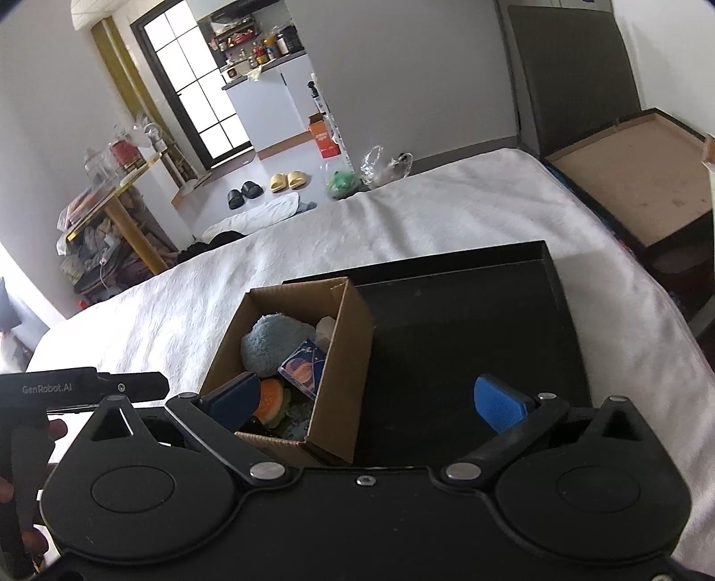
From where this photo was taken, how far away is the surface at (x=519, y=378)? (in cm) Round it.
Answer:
Roughly 32 cm
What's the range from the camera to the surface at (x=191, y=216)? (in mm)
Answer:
Roughly 2266 mm
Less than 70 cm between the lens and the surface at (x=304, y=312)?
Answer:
Yes
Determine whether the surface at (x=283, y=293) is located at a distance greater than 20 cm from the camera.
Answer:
Yes
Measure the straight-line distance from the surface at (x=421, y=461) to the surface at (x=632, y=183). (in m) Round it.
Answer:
Roughly 0.60 m
